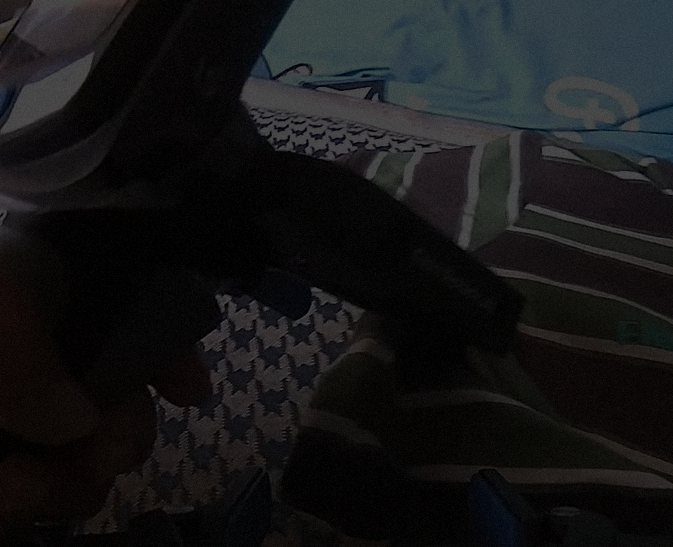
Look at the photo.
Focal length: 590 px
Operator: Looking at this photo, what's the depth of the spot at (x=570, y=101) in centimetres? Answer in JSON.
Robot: {"answer_cm": 44.2}
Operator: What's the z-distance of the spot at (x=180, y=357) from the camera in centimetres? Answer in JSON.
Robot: {"answer_cm": 15.6}
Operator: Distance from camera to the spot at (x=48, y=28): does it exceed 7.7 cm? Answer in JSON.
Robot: {"answer": true}
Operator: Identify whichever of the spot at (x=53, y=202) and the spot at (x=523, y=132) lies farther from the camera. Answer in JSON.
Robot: {"answer": "spot at (x=523, y=132)"}
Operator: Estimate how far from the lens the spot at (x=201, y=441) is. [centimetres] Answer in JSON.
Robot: {"answer_cm": 25.7}
